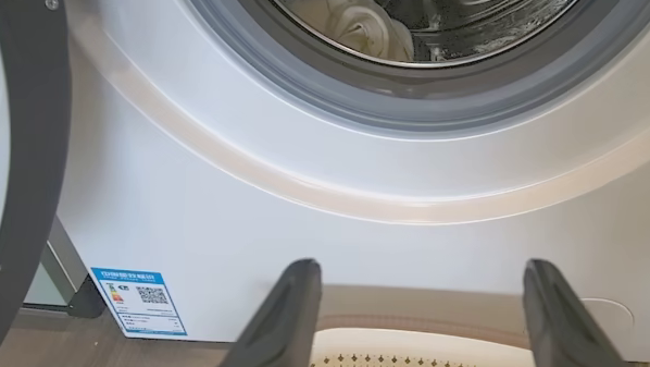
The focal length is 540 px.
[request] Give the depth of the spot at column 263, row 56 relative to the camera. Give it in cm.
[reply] 38.1 cm
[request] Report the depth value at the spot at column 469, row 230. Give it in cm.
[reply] 43.5 cm
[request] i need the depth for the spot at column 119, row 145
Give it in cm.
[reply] 43.4 cm
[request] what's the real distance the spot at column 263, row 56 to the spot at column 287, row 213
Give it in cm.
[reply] 13.5 cm
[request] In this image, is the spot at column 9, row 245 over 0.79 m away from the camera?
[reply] No
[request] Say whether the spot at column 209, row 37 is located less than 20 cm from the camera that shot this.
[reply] No
